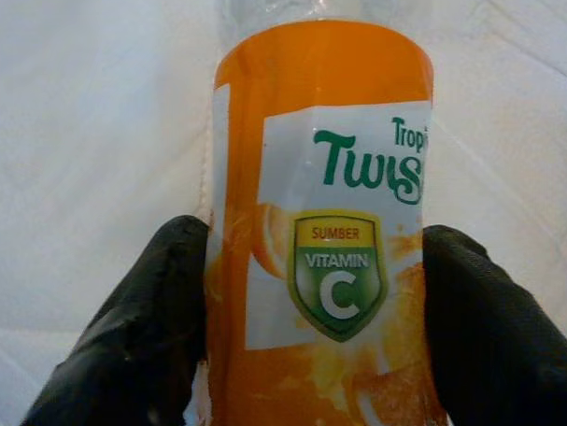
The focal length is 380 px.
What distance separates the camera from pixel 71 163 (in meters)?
0.106

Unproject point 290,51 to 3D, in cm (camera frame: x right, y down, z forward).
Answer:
(0.1, -3.0, 7.1)

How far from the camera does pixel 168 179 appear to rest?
0.356 feet

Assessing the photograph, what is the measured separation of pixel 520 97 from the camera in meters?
0.124

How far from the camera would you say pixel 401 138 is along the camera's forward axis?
74 mm

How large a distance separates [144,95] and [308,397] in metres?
0.092

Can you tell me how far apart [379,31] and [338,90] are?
1.5 cm

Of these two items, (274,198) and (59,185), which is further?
(59,185)

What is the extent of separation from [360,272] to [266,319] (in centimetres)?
1.9

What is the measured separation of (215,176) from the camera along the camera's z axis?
0.253 ft

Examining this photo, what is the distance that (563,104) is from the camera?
0.123 m

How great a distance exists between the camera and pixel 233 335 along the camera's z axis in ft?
0.223

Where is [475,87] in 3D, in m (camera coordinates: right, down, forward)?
(0.064, -0.042, 0.125)

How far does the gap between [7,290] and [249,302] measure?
7.6 cm

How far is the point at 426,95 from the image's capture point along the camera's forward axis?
80mm

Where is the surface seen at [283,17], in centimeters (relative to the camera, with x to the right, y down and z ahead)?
(0.0, -3.8, 7.2)

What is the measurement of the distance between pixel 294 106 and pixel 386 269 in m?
0.034

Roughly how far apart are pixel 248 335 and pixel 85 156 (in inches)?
2.92

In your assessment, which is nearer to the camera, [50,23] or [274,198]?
[274,198]

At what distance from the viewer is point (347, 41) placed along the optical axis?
0.071 metres
